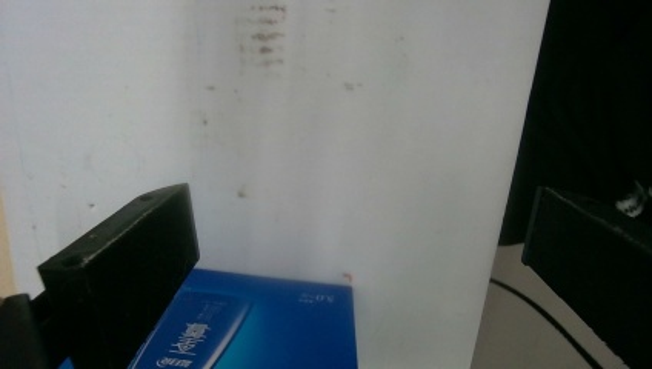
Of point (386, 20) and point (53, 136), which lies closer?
point (386, 20)

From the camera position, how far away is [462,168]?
31.5cm

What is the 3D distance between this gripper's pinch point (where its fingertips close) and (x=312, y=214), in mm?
219

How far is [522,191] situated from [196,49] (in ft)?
1.294

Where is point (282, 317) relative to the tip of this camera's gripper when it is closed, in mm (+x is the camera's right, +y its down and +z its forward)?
(-47, 105, 169)

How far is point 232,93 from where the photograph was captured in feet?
1.004

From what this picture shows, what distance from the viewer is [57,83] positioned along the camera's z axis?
31.0 cm

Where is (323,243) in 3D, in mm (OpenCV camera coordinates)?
(-3, 59, 336)

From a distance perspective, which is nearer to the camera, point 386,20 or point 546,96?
point 386,20

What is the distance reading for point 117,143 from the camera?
0.321m

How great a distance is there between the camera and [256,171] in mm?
322

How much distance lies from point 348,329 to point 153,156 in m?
0.243

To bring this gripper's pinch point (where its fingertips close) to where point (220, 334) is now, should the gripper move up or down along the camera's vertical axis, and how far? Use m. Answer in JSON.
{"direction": "down", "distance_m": 0.106}

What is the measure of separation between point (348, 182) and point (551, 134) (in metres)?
0.250

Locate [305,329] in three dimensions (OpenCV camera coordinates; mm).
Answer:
(-17, 117, 269)

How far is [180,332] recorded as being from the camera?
0.248 meters

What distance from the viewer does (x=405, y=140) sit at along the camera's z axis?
310 millimetres

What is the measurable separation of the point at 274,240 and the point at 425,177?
0.527 ft

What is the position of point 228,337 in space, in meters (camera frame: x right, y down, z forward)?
(-0.074, 0.115, 0.250)

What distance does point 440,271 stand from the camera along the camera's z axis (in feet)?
1.113

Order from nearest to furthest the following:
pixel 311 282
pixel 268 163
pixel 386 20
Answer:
pixel 386 20 → pixel 268 163 → pixel 311 282

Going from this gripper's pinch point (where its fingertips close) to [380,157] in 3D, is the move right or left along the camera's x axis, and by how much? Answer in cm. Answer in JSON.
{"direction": "right", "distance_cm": 4.1}

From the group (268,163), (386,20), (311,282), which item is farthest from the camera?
(311,282)

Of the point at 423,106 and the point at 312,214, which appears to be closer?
the point at 423,106

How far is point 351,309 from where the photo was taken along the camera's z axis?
0.305m

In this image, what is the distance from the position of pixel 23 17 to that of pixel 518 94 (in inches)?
17.65

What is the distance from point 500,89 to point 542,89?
0.108m
